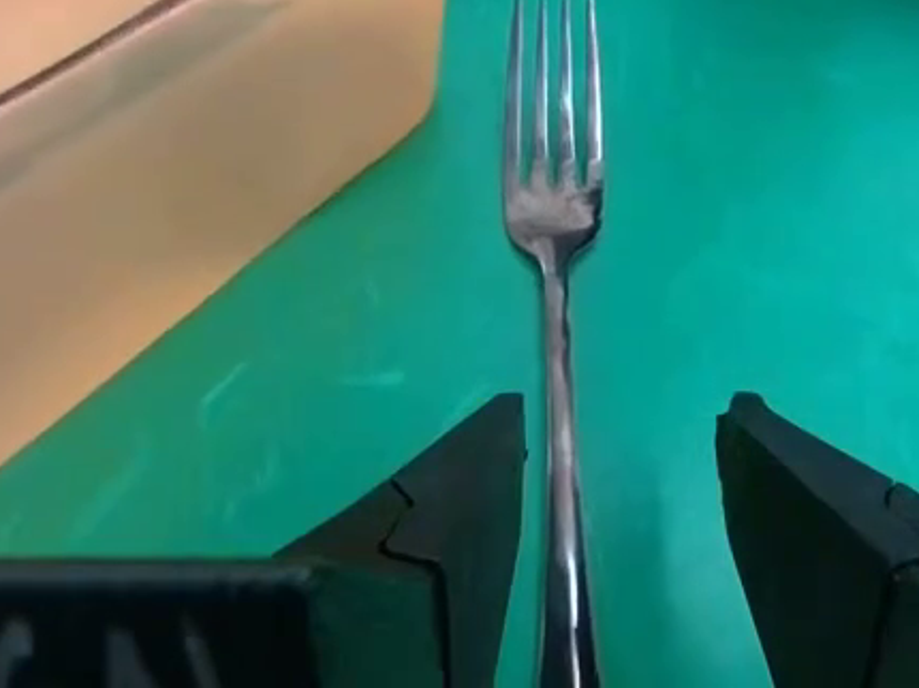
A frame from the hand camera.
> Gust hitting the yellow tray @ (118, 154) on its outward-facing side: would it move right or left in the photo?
right
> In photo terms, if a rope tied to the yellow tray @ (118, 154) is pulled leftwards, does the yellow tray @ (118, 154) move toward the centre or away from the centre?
away from the centre
